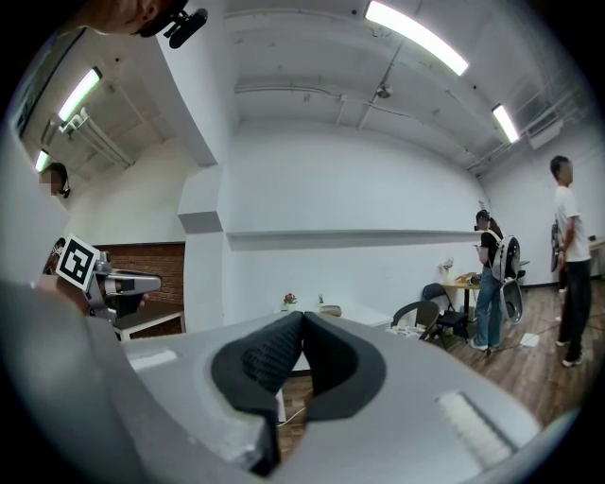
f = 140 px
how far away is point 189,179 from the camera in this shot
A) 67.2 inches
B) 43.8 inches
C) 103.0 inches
B

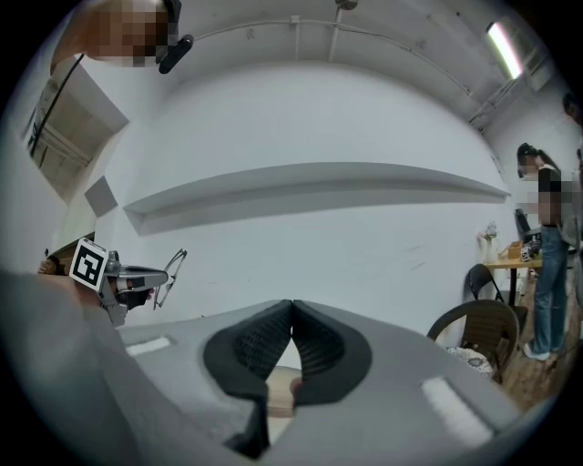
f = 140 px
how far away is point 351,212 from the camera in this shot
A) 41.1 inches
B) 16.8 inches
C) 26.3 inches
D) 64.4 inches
C

